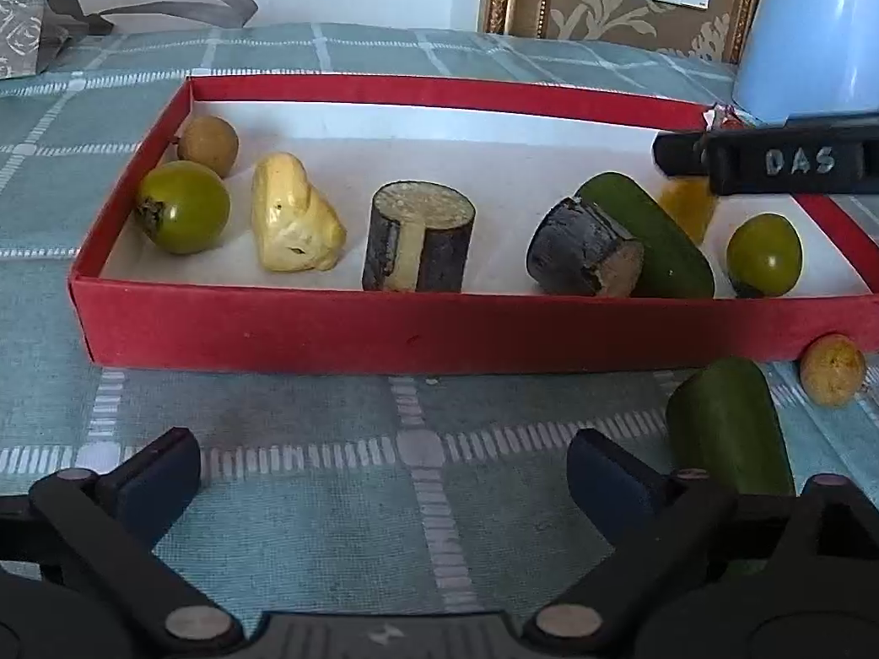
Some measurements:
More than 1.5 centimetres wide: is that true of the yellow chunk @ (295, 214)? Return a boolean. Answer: true
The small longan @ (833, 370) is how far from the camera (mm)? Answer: about 179 millimetres
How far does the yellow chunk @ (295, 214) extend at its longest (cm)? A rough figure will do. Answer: about 4 centimetres
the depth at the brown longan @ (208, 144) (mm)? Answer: about 266 millimetres
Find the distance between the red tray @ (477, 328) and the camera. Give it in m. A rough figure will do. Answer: about 0.18 metres
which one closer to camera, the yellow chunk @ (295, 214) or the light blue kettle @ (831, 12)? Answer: the yellow chunk
